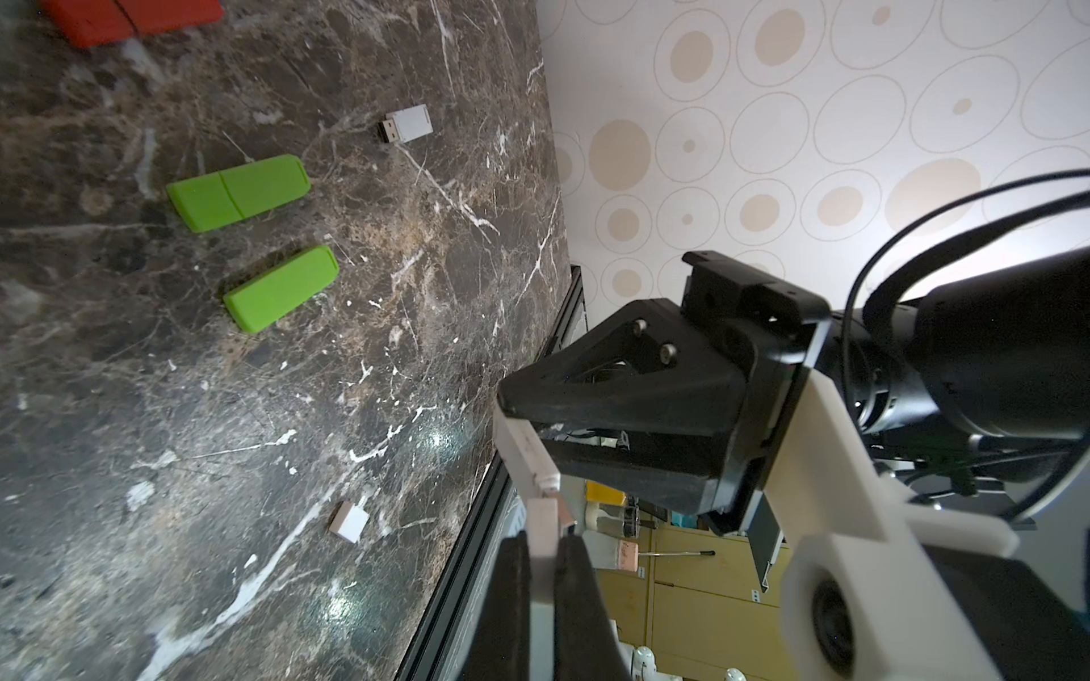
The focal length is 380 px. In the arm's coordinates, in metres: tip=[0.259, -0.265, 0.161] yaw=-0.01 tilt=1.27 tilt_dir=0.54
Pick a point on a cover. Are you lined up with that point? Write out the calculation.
Cover: pixel (542, 526)
Spot straight below the gripper: (539, 556)
Offset right in the picture ≈ -0.003 m
Offset up in the picture ≈ 0.008 m
Picture right, in the arm's axes = (cos(yaw), sin(yaw)) = (cos(-0.01), sin(-0.01)) = (1.000, -0.010)
Picture up, in the arm's axes = (-sin(yaw), cos(yaw)) = (0.010, 1.000)
Move = offset right × picture right + offset up × picture up = -0.003 × (1.000, -0.010) + 0.008 × (0.010, 1.000) = (-0.003, 0.008) m
Goal = tip + move = (0.259, -0.265) + (-0.003, 0.008) = (0.256, -0.257) m
Distance to move = √((-0.003)² + 0.008²) = 0.009 m
Lined up (within 0.02 m)? 0.009 < 0.02, so yes
